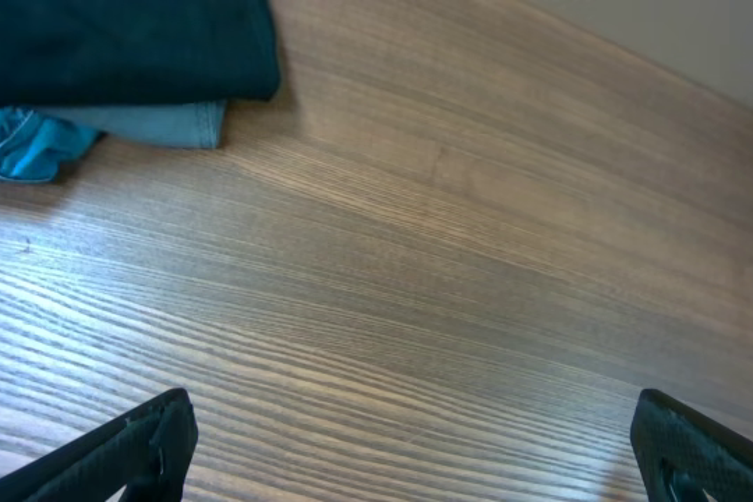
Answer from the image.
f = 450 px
### From the tips of the fingers, how far is it to the black garment at pixel (x=62, y=50)? A rough figure will do. Answer in a sentence.
Distance from the claw tips to the black garment at pixel (x=62, y=50) is estimated at 30 centimetres.

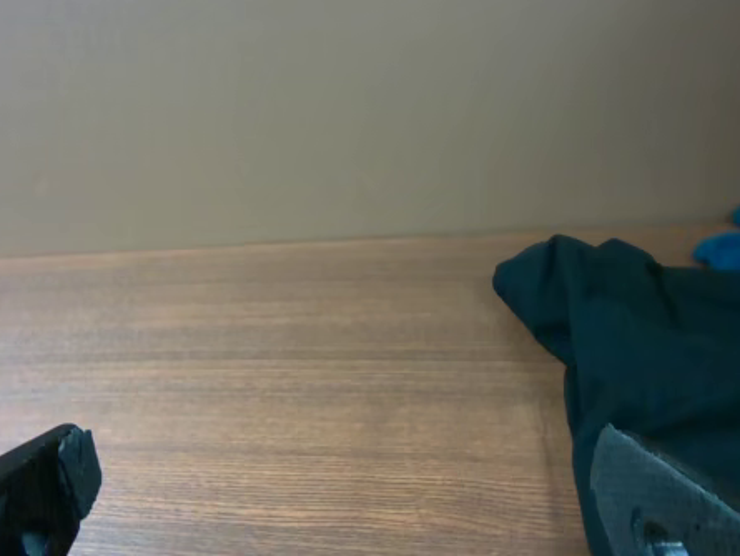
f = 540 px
### From the tips of the fingers, how far is it to the black garment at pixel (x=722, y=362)? A rough figure will do. Answer in a sentence.
Distance from the claw tips to the black garment is estimated at 34 centimetres.

